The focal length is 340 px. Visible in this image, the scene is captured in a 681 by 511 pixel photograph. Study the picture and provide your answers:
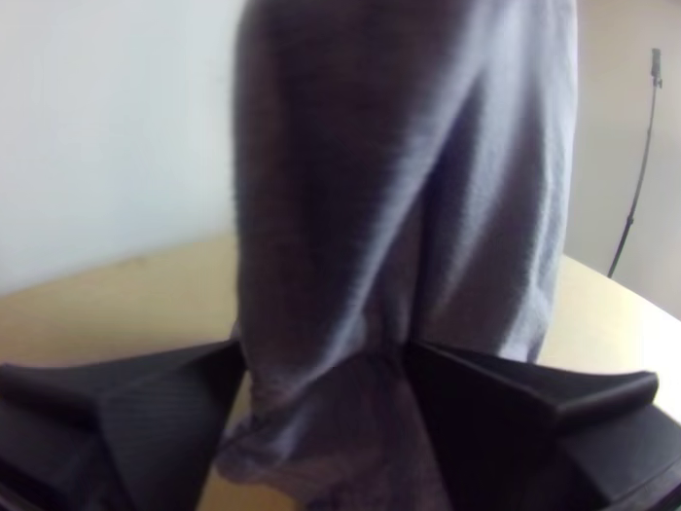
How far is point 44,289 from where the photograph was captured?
0.301 metres

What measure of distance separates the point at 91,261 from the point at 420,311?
22.03 inches

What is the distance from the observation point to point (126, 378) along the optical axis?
0.168 ft

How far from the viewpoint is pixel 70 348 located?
233 mm

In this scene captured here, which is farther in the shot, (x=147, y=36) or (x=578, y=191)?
(x=578, y=191)

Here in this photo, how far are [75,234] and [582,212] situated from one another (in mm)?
1891

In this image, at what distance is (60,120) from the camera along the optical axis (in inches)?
13.19

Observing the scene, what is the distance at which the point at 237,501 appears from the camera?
0.152 metres

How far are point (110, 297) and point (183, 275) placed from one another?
0.307ft

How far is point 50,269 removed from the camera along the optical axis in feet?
1.315

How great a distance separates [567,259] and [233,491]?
593 mm

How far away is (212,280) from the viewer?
364 mm

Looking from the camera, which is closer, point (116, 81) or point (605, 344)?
point (605, 344)

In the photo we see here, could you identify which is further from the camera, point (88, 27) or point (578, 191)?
point (578, 191)

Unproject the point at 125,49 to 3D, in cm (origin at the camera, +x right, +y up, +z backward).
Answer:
(-31.7, 31.4, -35.6)

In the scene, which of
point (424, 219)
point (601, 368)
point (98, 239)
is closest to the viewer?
point (424, 219)

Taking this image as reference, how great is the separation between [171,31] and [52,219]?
351 millimetres

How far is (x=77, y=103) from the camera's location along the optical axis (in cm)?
34.3

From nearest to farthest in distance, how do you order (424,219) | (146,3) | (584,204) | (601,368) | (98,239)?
(424,219)
(601,368)
(146,3)
(98,239)
(584,204)

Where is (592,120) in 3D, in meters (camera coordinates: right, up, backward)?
(1.231, 0.658, -1.185)

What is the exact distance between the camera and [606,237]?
4.131 feet

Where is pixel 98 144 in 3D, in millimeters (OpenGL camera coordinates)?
(-365, 172, -393)

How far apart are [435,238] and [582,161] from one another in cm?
172.5
